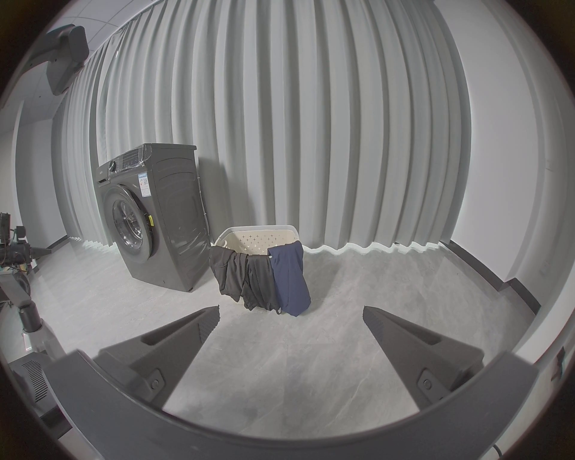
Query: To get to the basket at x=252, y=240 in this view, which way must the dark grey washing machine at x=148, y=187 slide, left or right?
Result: right
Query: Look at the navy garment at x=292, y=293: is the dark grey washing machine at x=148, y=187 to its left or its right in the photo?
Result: left
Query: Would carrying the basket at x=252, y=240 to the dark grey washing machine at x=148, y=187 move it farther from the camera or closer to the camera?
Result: closer
